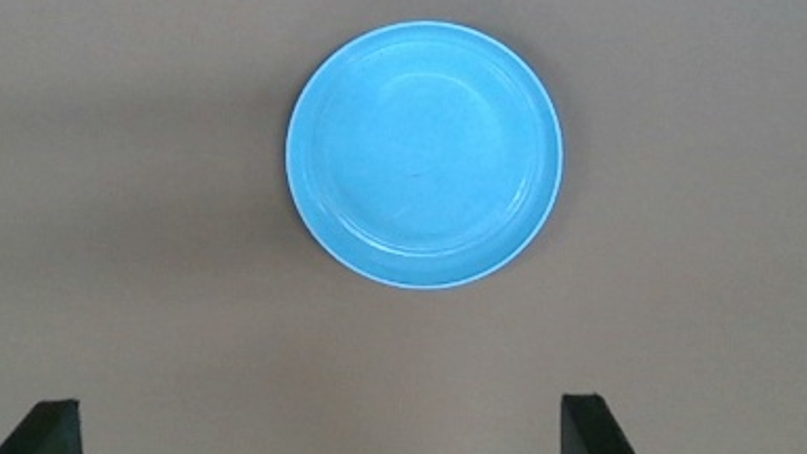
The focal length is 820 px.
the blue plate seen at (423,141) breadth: 19.7cm
